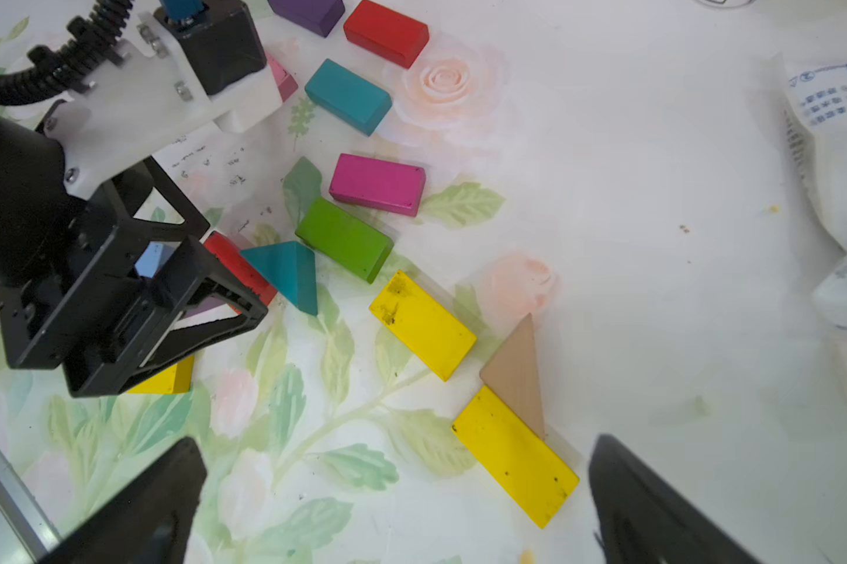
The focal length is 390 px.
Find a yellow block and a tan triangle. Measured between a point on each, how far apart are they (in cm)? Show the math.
Yellow block: at (514, 455), depth ≈ 20.0 cm
Tan triangle: at (514, 373), depth ≈ 19.8 cm
Difference in the image plane ≈ 3.9 cm
Depth difference = 20.0 - 19.8 = 0.2 cm
Total distance = √(difference in the image plane² + depth difference²) = √(3.9² + 0.2²) = 3.9 cm
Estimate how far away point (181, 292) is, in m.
0.165
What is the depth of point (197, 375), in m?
0.260
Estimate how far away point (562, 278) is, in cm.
23.3
